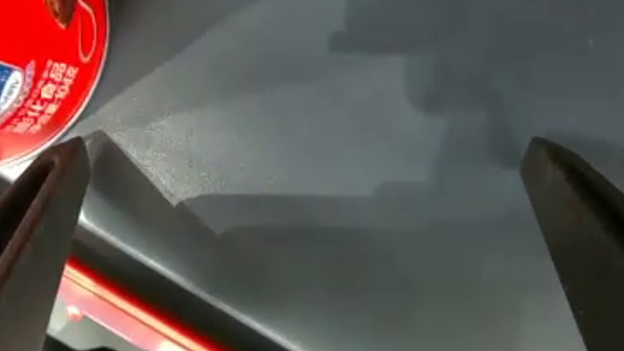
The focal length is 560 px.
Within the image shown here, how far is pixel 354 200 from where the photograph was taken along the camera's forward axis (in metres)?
0.135

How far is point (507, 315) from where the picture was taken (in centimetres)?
13.9

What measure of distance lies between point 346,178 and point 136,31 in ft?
0.198

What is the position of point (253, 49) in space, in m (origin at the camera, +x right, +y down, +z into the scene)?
(-0.014, -0.029, 0.129)

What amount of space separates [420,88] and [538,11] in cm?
3.3

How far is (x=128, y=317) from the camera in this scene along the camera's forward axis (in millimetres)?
140

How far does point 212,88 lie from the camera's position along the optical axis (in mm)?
130

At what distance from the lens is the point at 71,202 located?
110 millimetres

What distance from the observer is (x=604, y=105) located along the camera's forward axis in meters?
0.138

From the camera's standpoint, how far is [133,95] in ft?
0.429

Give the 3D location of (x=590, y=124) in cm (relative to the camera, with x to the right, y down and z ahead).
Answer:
(6.5, -1.2, 13.8)

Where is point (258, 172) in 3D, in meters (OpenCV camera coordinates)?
(-0.013, 0.000, 0.134)

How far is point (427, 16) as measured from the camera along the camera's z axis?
0.133 meters

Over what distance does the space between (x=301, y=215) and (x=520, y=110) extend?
5.7 cm

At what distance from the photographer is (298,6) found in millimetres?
129

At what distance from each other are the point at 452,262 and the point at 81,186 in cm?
8.7

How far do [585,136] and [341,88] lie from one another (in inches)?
2.32

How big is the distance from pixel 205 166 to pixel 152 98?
20mm
